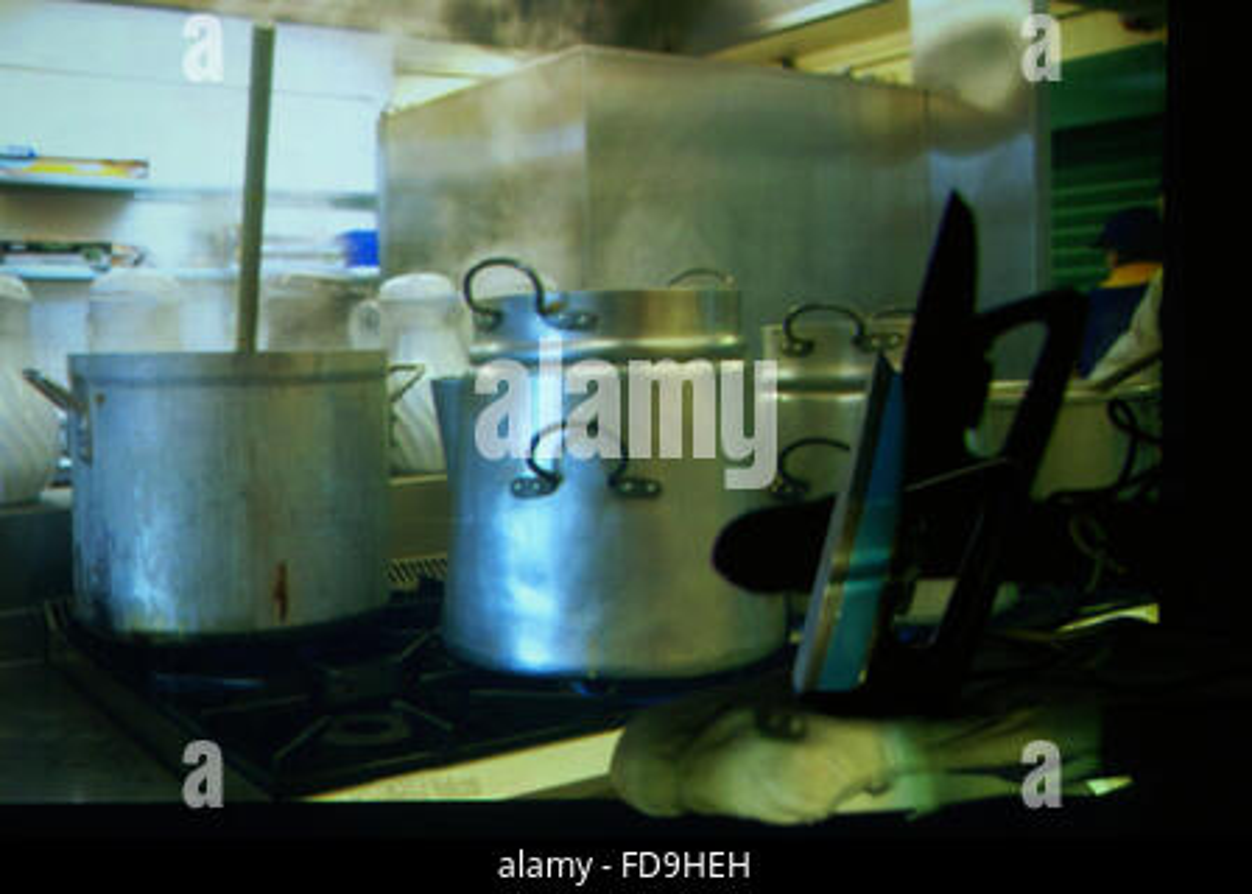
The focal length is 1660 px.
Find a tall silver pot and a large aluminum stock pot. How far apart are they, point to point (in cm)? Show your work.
Tall silver pot: pixel (227, 490), depth ≈ 194.2 cm
Large aluminum stock pot: pixel (607, 504), depth ≈ 183.2 cm
Offset in the image plane ≈ 44.7 cm
Depth offset = 194.2 - 183.2 = 11.0 cm
Straight-line distance = sqrt(offset in the image plane^2 + depth offset^2) = sqrt(44.7^2 + 11.0^2) = 46.0 cm
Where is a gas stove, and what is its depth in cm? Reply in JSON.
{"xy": [356, 708], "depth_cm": 186.6}
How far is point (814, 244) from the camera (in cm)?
207.5
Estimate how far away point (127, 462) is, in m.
1.97
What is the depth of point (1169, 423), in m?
1.85
